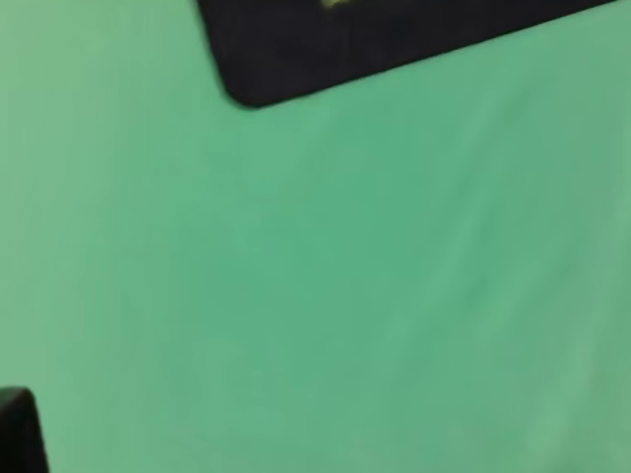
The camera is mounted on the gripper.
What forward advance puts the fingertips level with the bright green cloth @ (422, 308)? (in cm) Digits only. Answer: 28.9
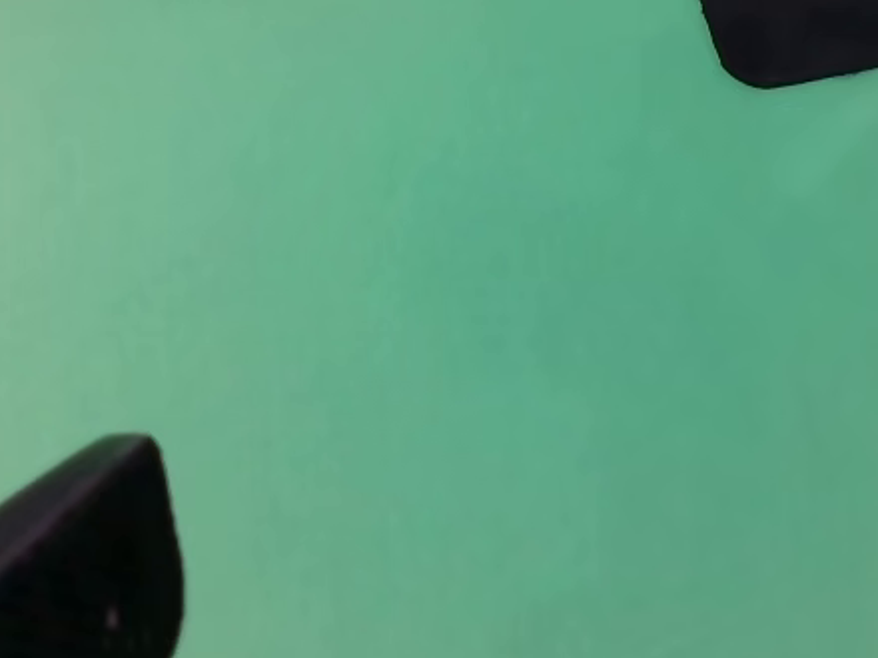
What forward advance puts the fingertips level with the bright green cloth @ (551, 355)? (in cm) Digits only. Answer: 23.7
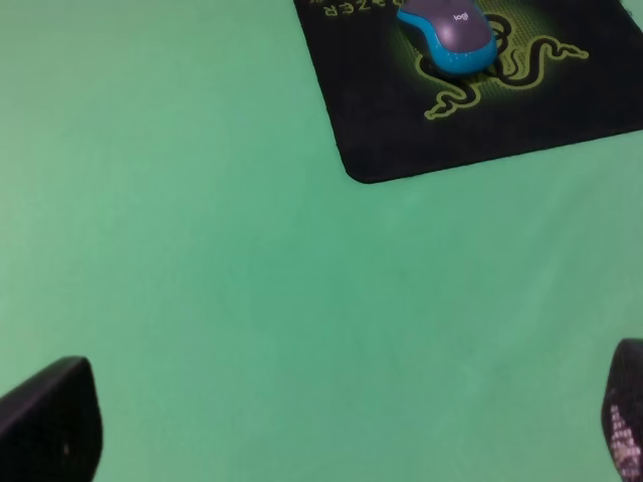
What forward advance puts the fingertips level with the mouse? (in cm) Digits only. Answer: 40.4
